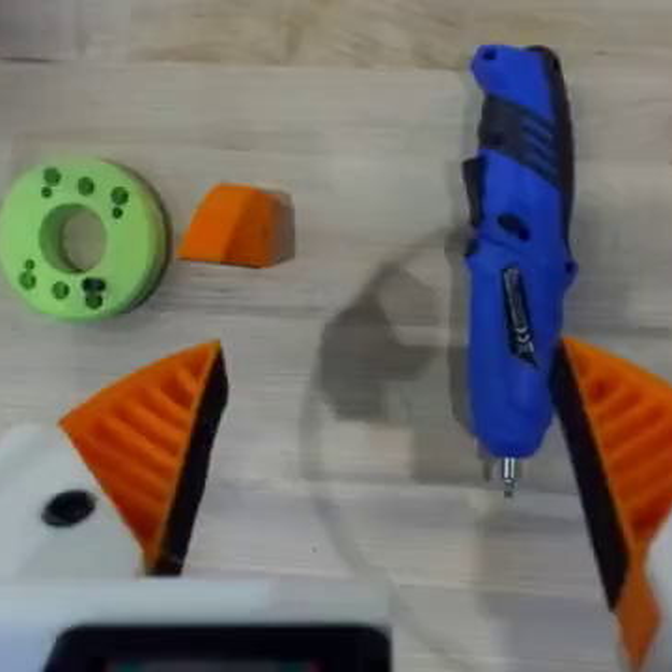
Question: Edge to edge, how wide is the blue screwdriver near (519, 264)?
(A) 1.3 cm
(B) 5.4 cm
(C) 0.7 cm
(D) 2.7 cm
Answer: B

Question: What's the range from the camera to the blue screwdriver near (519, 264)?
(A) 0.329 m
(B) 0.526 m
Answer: A

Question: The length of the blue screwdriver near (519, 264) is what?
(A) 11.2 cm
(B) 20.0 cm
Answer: B

